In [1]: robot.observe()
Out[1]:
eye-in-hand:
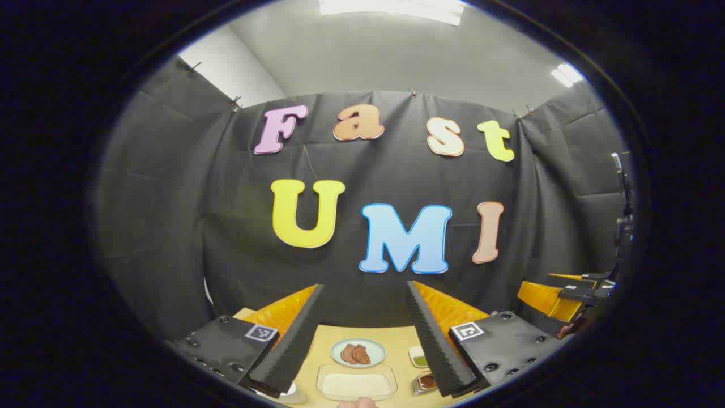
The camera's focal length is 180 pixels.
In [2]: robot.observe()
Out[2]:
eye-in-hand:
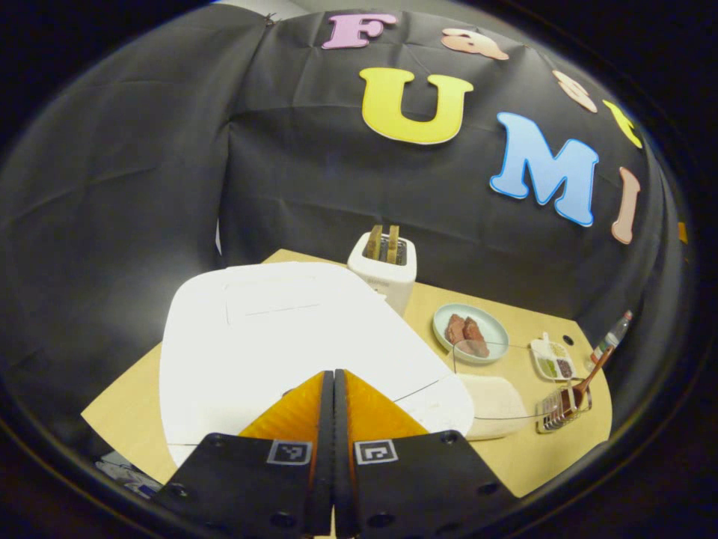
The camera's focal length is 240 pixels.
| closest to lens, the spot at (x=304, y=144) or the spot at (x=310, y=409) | spot at (x=310, y=409) |
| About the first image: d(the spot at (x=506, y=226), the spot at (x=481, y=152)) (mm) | 400 |
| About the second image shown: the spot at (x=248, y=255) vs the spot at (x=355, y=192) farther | spot at (x=248, y=255) |
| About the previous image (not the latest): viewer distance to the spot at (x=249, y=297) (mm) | 716 |
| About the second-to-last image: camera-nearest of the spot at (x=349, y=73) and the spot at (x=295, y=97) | spot at (x=295, y=97) |
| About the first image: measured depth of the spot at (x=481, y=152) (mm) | 680 |
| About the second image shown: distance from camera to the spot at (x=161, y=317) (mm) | 638 |
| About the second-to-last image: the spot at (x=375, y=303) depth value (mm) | 702 |
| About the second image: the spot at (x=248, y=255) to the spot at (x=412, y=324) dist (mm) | 736 |
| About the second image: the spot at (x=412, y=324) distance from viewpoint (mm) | 596 |
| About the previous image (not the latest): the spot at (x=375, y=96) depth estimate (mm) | 848 |
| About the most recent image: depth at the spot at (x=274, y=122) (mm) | 650 |
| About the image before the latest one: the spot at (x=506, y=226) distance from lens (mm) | 599 |
